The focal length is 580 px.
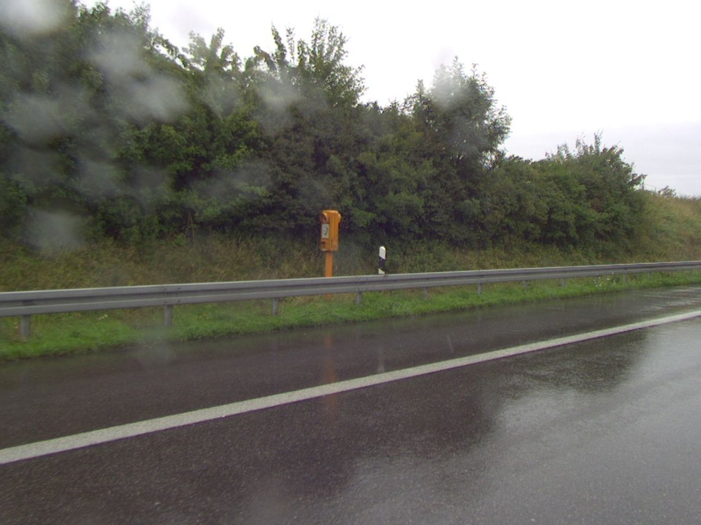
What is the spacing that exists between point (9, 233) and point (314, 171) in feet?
24.6

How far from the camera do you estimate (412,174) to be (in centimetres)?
1750

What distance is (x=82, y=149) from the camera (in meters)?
12.2

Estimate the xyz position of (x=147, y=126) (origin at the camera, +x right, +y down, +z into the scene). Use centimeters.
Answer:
(-449, -288, 1264)

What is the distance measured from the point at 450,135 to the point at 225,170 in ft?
31.1

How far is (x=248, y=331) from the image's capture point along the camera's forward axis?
9387mm

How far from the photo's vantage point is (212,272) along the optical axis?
1342cm

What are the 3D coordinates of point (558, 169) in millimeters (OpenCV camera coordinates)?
(8808, -3801, 24543)

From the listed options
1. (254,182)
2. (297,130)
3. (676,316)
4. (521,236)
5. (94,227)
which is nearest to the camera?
(676,316)

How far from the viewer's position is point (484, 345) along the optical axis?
20.5 metres

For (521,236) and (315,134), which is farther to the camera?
(521,236)

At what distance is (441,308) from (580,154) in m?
19.7

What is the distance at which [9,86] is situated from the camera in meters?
10.9

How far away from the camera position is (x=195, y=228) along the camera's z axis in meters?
14.3

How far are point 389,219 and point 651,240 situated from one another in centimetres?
1613

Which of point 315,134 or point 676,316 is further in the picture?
point 315,134

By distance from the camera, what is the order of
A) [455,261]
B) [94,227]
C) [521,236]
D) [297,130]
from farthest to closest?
[521,236], [455,261], [297,130], [94,227]

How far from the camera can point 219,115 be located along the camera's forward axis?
543 inches

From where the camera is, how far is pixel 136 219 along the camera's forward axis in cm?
1314

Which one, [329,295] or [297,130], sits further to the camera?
[297,130]

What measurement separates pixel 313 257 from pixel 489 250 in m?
7.66

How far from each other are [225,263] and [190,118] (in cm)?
351

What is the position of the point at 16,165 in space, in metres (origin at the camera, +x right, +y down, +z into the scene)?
(-6.72, -1.88, 11.47)
